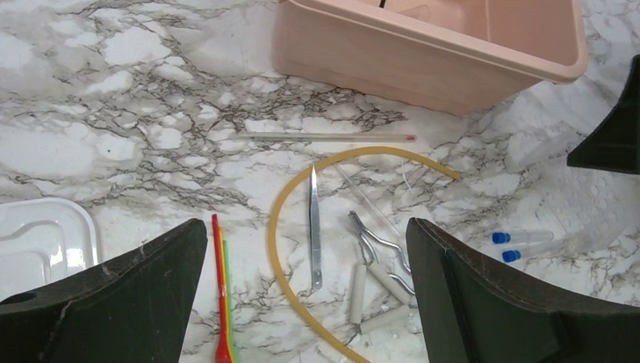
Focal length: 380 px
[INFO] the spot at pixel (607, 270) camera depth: 18.4 inches
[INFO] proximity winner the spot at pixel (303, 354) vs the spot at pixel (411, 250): the spot at pixel (411, 250)
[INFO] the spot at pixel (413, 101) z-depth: 16.9 inches
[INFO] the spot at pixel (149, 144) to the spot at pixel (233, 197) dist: 3.5 inches
